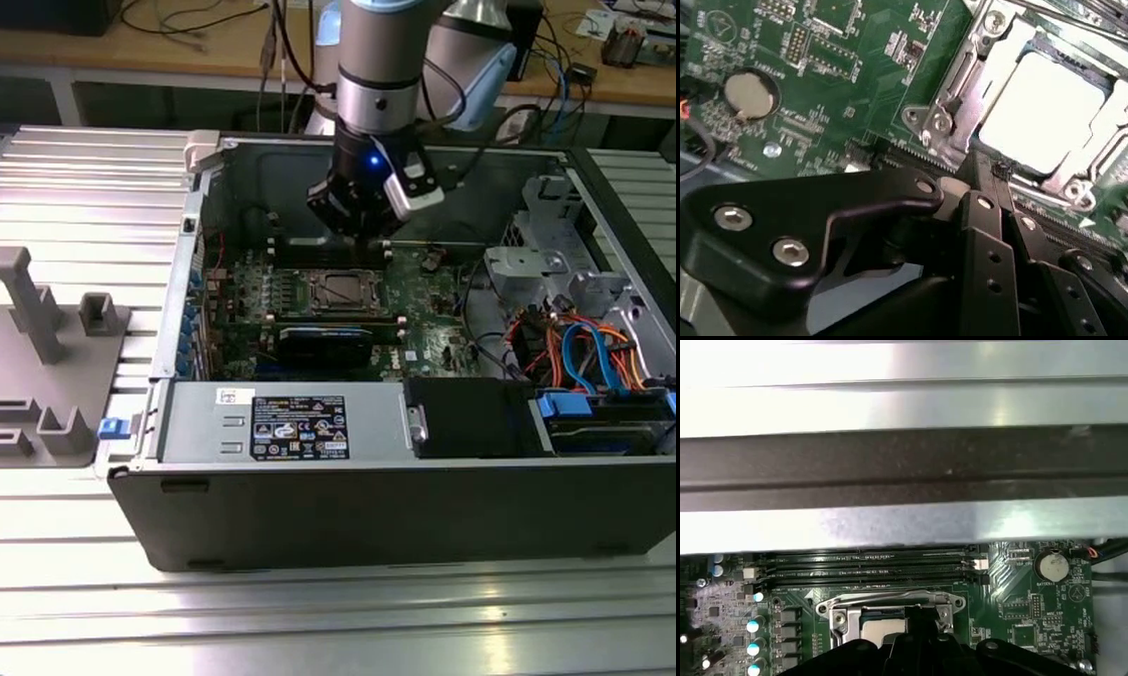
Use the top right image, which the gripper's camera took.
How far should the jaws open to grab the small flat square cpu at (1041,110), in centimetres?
Probably around 4.3 cm.
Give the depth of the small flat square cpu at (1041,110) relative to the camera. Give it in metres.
0.165 m, roughly.
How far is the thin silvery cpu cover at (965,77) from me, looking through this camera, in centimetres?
The camera is 16.2 cm from the thin silvery cpu cover at (965,77).
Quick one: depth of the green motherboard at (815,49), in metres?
0.163 m from the camera.
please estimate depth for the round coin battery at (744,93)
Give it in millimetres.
Its depth is about 168 mm.
